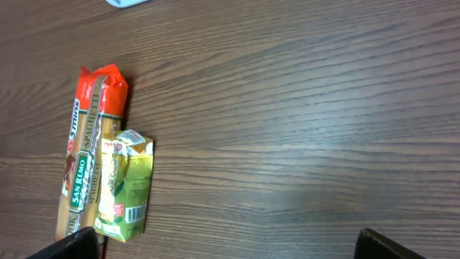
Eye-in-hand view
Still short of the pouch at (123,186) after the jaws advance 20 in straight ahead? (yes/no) no
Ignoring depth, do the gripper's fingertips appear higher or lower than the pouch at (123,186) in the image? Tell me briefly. In the image, the gripper's fingertips appear lower than the pouch at (123,186).
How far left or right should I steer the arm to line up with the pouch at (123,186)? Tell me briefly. My estimate is 5.1 in to the left.
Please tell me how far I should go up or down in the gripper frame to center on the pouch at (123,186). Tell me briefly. It's 4.4 in down in the gripper's frame.
